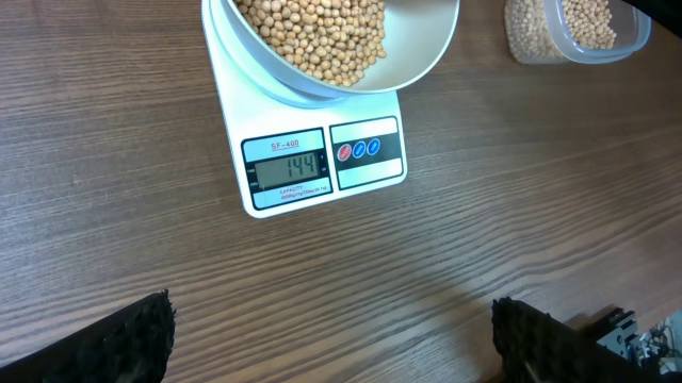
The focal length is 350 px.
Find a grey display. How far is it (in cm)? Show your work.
Location: (282, 170)
Opposite edges: (257, 176), (317, 164)
Size in pixels = √((317 - 257)² + (176 - 164)²) = 61 px
Real size ≈ 5.0 cm
Distance = focal length · real size / size in pixels = 350 · 5.0 / 61 = 28.7 cm
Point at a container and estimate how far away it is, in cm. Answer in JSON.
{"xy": [544, 44], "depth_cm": 36.0}
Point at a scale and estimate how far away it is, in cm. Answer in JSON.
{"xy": [318, 145], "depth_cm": 28.2}
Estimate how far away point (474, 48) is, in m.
0.380
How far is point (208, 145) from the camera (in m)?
0.267
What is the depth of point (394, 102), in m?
0.310
